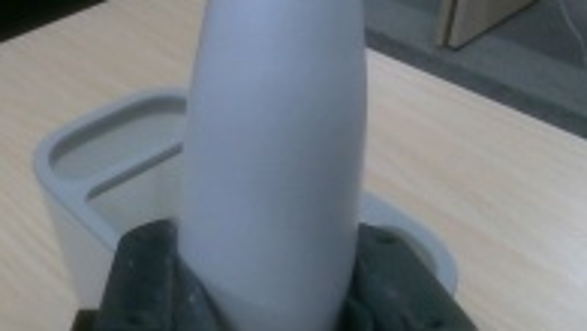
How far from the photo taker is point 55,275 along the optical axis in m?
0.33

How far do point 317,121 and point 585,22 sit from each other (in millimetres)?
2187

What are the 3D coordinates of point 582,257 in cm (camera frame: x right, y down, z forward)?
(14.7, 4.9, 36.1)

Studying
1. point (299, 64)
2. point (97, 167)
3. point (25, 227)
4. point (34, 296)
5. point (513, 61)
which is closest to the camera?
point (299, 64)

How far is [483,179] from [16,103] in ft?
1.04

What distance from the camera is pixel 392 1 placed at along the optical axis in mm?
2165

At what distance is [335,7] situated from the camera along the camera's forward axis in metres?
0.08

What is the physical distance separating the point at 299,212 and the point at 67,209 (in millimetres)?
145

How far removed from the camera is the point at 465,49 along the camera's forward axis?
1.94 m

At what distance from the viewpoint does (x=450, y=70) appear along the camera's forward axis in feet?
6.08

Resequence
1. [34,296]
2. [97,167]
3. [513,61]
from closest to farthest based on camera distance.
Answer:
[97,167]
[34,296]
[513,61]

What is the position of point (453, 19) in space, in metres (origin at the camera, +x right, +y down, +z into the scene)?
(0.409, -0.381, 1.854)

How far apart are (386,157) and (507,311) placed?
126 millimetres

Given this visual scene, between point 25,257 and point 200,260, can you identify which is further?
point 25,257

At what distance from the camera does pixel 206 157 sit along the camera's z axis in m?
0.08

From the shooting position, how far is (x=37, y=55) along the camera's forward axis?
1.665 feet

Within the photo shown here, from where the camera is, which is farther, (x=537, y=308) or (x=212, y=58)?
(x=537, y=308)

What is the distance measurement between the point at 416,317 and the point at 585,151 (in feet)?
1.29

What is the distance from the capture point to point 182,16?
564 mm

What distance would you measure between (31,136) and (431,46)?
1.65 meters

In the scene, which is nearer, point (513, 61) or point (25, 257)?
point (25, 257)

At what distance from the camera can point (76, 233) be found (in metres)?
0.21

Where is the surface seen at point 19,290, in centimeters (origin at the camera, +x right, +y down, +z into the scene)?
(-14.2, 6.4, 32.0)
